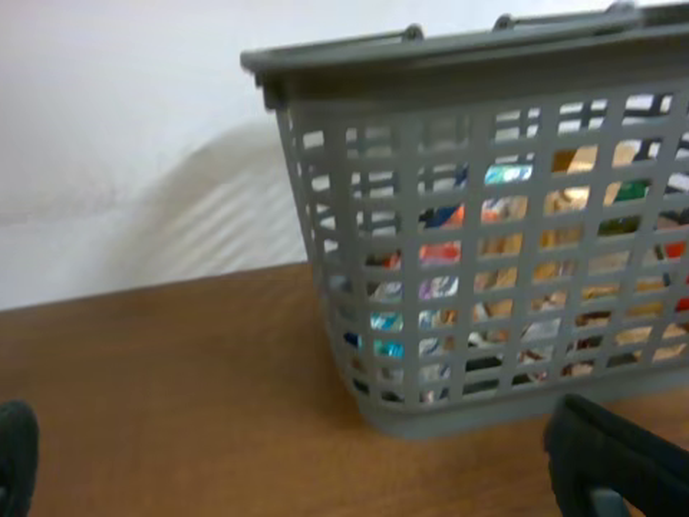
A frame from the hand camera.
In camera coordinates, pixel [485, 290] has a depth of 286 millimeters.
Along the camera's viewing axis, pixel [122, 48] is 507 millimeters out.
The nearer to the camera, of pixel [236, 287] and pixel [683, 231], is pixel [683, 231].
Between pixel [148, 160] and pixel [452, 95], the one that lies farther from the camera is pixel [148, 160].
The distance separating pixel [236, 287] and pixel [122, 48] is roughly 309 millimeters.
The direct distance between pixel [485, 290] and pixel [461, 240] works out to 42 millimeters.
